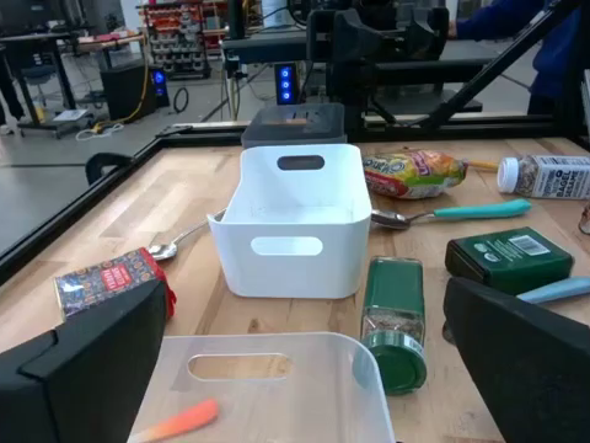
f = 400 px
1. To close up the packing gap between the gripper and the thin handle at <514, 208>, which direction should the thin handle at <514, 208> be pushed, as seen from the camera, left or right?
left
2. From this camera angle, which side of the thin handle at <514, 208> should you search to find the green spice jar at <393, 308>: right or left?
left
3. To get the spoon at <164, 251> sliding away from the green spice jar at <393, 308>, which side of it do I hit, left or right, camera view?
right
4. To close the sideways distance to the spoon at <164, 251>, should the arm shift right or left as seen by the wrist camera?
left
